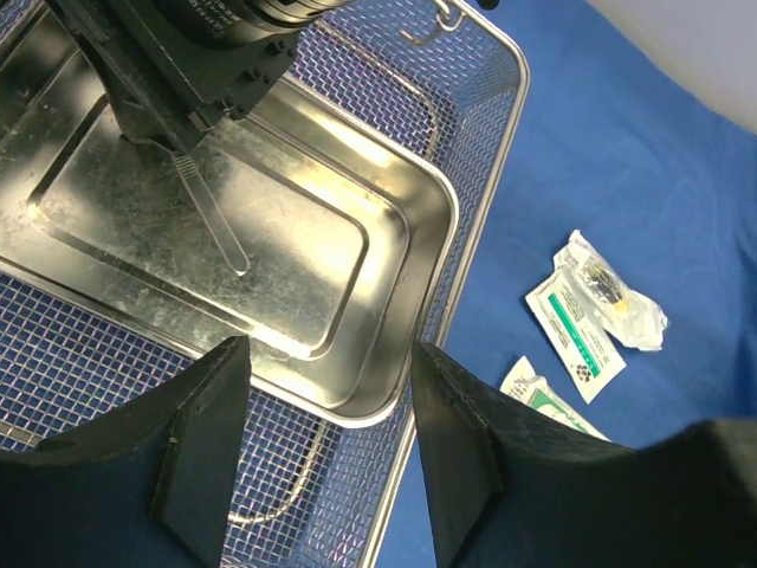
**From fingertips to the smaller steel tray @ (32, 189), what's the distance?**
19.3 centimetres.

